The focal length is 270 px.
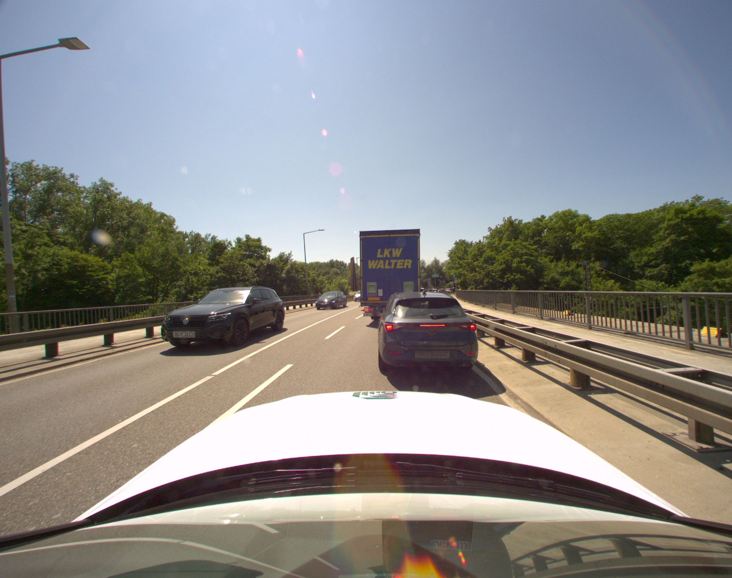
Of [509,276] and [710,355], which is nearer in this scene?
[710,355]

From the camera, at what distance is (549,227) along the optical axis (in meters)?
61.3

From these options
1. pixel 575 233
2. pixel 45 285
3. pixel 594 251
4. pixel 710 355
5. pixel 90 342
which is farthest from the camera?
pixel 594 251

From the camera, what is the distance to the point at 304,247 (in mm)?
32929

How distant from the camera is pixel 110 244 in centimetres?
5472

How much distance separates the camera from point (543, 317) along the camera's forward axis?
988 centimetres

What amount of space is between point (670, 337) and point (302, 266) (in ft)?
111

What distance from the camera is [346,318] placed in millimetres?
14723

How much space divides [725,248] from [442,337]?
6896 cm

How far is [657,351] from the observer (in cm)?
482

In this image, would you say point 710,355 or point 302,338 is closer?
point 710,355

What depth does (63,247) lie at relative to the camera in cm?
2993

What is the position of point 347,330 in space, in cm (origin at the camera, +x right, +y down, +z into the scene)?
(-90, 160, 1024)

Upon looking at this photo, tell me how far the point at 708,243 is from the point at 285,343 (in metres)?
68.3

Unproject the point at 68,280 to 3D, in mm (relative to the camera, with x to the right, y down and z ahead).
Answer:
(-35349, -756, 31961)

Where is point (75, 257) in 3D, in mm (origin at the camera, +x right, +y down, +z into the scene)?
(-36625, -3679, 33944)

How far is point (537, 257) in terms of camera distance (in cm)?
4889

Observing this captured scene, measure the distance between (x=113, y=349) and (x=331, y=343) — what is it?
5.73 metres

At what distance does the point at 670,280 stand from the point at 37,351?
71224 mm

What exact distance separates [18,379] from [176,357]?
2.36 m

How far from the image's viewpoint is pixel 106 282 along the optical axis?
117 feet

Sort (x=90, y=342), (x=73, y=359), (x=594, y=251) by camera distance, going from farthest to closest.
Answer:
(x=594, y=251) > (x=90, y=342) > (x=73, y=359)

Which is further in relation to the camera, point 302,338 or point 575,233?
point 575,233
